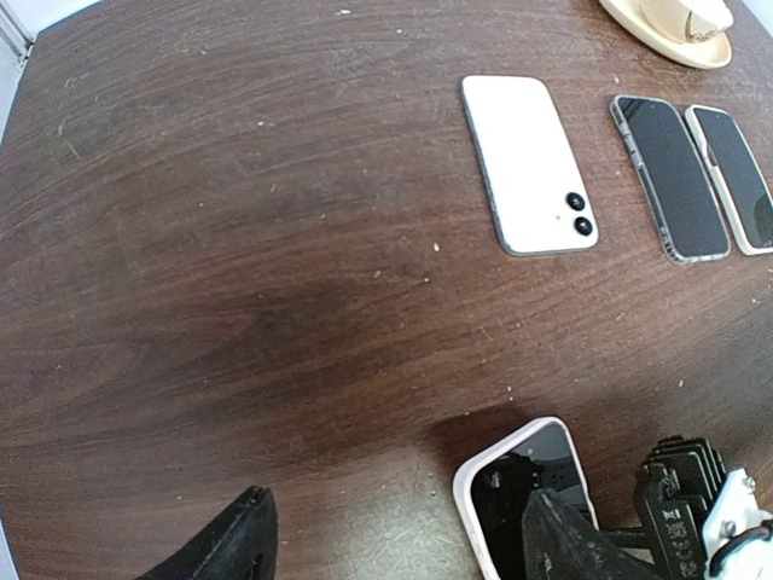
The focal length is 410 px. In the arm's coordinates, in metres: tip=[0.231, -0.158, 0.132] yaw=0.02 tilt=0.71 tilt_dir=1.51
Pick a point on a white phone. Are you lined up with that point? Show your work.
White phone: pixel (538, 458)
Where the gripper would land if it went straight down: (385, 462)
Offset right in the picture ≈ 0.075 m
Offset up in the picture ≈ 0.002 m
Picture right, in the arm's axes = (cos(yaw), sin(yaw)) = (cos(0.02), sin(0.02)) = (1.000, 0.020)
Picture up, in the arm's axes = (-sin(yaw), cos(yaw)) = (-0.020, 1.000)
Move = offset right × picture right + offset up × picture up = 0.075 × (1.000, 0.020) + 0.002 × (-0.020, 1.000) = (0.075, 0.004) m
Target = tip + move = (0.231, -0.158) + (0.075, 0.004) = (0.306, -0.154) m
Length of the move = √(0.075² + 0.004²) = 0.075 m
Lined up (within 0.02 m)? 0.075 ≥ 0.02, so no
